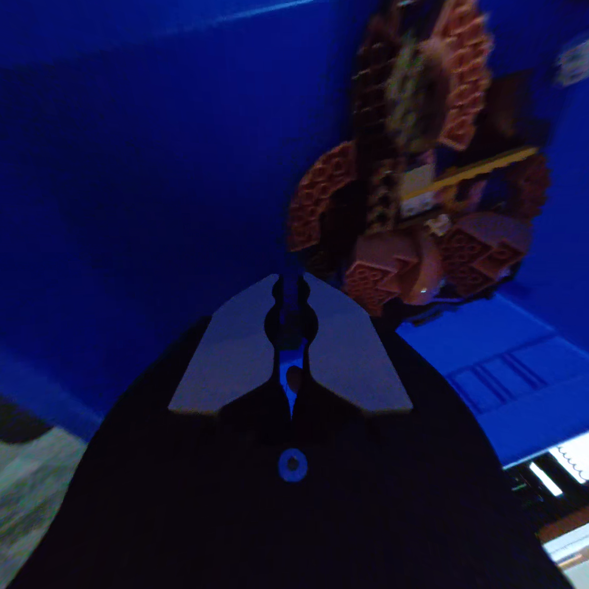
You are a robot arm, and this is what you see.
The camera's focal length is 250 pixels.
Range to pixel 79,332 (cm)?
Approx. 10.8 cm.
Which has more distance from the camera: pixel 345,168 or pixel 364,281?
Pixel 364,281.
Tell me the distance from the viewpoint to pixel 366,552. Use cm.
Approx. 3.9 cm.
For this image, determine the depth of pixel 407,412. Use cm.
Approx. 6.3 cm.
I need to know: is pixel 18,141 over 3.5 cm from the camera?
Yes.
